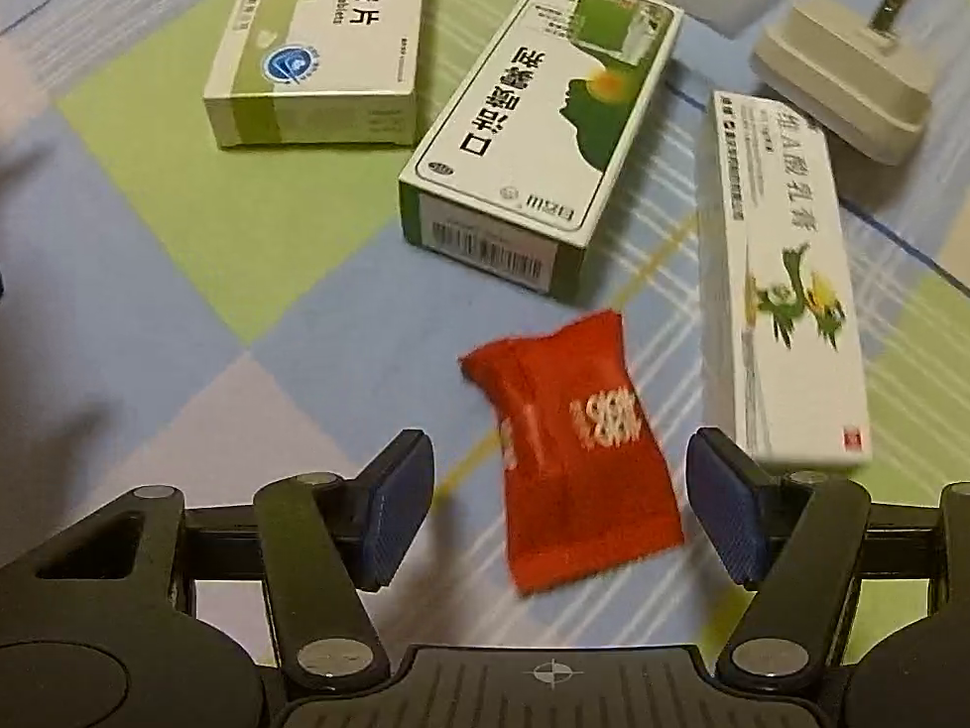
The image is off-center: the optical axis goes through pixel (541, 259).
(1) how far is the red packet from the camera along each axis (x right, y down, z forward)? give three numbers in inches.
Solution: (0.3, 1.8, 7.0)
